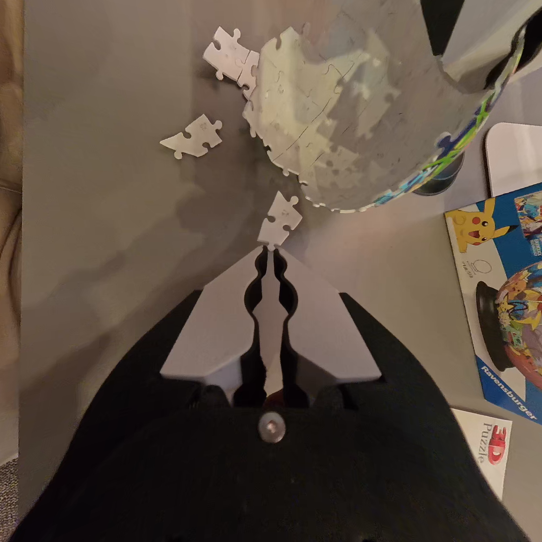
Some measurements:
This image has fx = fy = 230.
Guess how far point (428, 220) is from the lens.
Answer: 8.8 inches
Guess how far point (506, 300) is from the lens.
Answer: 7.5 inches
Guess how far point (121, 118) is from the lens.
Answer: 6.4 inches
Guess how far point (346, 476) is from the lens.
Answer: 1.7 inches
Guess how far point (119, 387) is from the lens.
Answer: 2.4 inches
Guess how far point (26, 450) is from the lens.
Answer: 5.4 inches
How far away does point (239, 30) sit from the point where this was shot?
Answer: 7.3 inches
